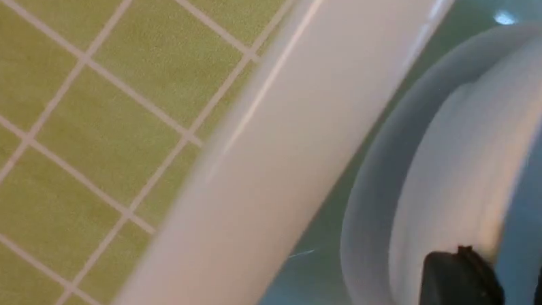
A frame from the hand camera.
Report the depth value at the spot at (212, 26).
About 0.226m
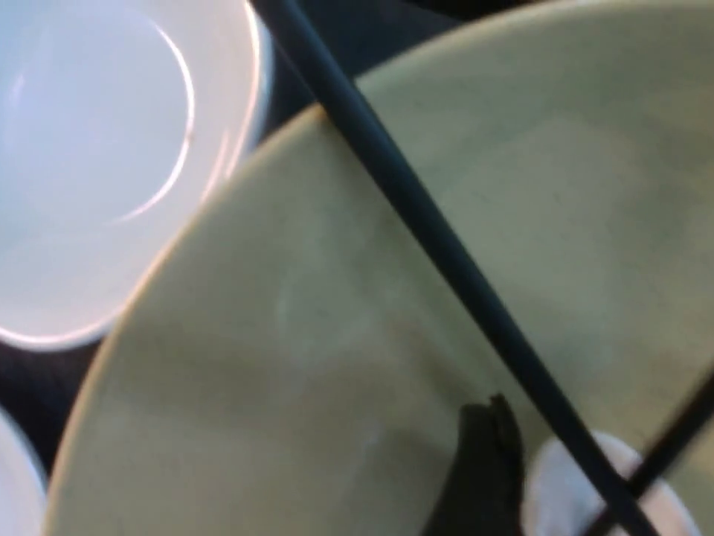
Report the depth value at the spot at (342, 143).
About 0.117m
